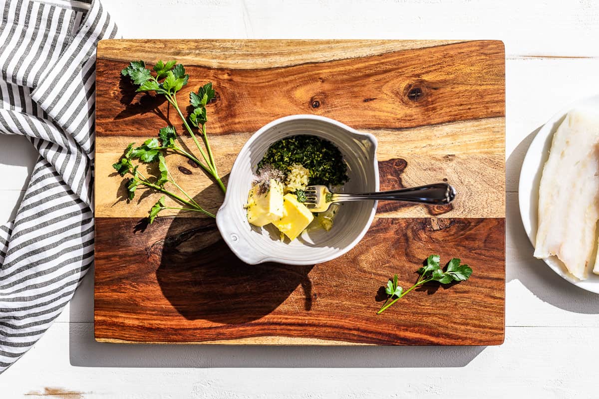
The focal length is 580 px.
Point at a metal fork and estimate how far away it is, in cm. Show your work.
Position in the image: (407, 195)
Edge pixels: (306, 198), (454, 192)
Span in the image = √((454 − 306)² + (198 − 192)²) = 148 px
Real span ≈ 13.1 cm
Depth = focal length × real span ÷ span in the image = 580 × 13.1 ÷ 148 = 51.3 cm
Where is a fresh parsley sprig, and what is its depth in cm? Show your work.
Position in the image: (168, 89)
Edge pixels: (140, 60), (225, 191)
Span in the image = √((225 − 140)² + (191 − 60)²) = 156 px
Real span ≈ 16.0 cm
Depth = focal length × real span ÷ span in the image = 580 × 16.0 ÷ 156 = 59.5 cm
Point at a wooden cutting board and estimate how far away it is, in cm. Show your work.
Position in the image: (342, 291)
Edge pixels: (97, 222), (504, 171)
Span in the image = √((504 − 97)² + (222 − 171)²) = 410 px
Real span ≈ 43.4 cm
Depth = focal length × real span ÷ span in the image = 580 × 43.4 ÷ 410 = 61.4 cm
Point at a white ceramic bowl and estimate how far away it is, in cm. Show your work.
Position in the image: (314, 239)
Edge pixels: (230, 248), (375, 140)
Span in the image = √((375 − 230)² + (248 − 140)²) = 181 px
Real span ≈ 17.4 cm
Depth = focal length × real span ÷ span in the image = 580 × 17.4 ÷ 181 = 55.8 cm
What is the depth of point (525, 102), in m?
0.668
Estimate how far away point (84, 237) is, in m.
0.632
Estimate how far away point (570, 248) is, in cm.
62.6
